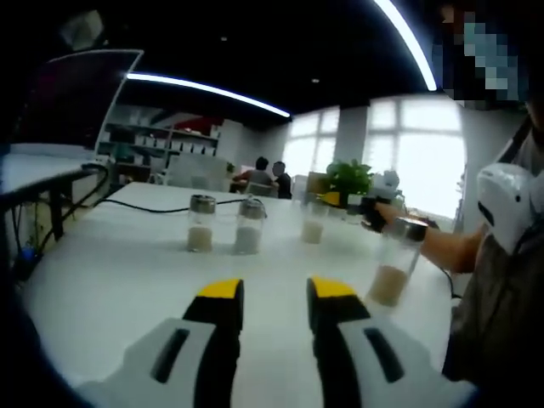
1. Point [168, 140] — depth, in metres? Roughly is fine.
3.97 m
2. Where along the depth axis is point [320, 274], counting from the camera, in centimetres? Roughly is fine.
28 cm
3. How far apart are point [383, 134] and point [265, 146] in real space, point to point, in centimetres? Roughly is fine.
361 cm
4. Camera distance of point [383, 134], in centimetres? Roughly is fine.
233 cm
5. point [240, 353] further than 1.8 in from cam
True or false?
true
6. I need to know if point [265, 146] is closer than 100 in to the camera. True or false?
false
